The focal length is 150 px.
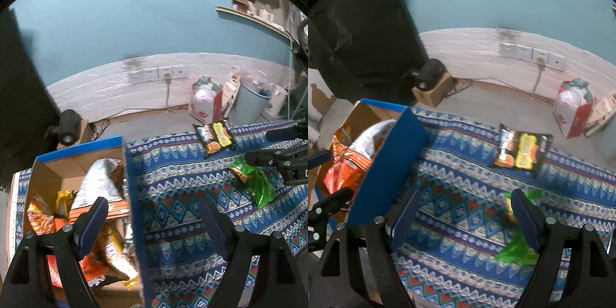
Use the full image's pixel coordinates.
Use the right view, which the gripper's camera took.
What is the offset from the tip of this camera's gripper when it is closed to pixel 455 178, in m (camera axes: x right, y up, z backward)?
(-0.018, -0.012, -0.151)

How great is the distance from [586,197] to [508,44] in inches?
28.09

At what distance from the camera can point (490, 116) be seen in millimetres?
781

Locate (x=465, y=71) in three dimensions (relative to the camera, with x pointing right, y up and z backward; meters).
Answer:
(0.019, 0.534, -0.839)

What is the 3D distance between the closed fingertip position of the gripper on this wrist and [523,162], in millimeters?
155

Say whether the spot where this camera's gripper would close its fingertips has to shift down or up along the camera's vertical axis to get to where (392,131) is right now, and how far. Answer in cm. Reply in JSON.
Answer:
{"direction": "up", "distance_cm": 7.4}

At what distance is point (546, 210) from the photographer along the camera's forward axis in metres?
0.233

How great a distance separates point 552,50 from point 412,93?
864mm

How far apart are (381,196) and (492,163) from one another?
0.764ft

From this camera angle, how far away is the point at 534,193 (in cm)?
25.0

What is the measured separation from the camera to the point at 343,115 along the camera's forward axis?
4.048ft

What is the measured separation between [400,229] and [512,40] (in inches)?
30.85

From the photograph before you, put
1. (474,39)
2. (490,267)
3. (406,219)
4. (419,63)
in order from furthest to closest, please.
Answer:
1. (419,63)
2. (474,39)
3. (490,267)
4. (406,219)

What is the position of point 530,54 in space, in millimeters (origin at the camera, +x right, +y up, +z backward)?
(330, 486, -535)

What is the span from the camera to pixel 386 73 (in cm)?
63.9

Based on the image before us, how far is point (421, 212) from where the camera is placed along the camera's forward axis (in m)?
0.258

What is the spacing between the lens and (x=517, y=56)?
0.584 metres

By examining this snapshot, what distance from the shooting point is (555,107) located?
60.9 cm

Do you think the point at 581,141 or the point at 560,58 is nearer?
the point at 560,58

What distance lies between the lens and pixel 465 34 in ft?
1.916

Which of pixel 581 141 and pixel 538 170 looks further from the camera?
pixel 581 141

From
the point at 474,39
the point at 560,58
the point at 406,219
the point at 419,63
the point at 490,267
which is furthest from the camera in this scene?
the point at 419,63

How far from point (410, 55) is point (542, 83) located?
2.584 ft

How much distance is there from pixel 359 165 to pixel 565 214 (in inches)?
16.09

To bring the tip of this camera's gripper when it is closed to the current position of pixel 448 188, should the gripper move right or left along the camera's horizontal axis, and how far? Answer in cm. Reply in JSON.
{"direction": "left", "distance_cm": 3.1}

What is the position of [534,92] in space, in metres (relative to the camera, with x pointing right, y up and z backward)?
(0.427, 0.368, -0.732)

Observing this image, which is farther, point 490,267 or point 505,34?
point 505,34
